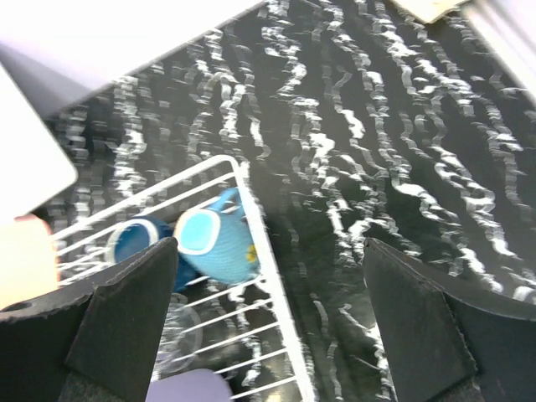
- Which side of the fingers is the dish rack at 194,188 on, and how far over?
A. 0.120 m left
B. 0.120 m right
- A
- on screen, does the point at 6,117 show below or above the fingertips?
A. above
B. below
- A
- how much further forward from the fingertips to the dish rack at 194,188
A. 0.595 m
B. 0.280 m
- B
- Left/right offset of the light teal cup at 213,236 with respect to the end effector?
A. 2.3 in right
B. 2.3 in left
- B
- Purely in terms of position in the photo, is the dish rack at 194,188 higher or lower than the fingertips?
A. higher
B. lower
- A
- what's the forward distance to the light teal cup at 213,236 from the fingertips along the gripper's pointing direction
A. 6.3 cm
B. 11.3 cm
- B
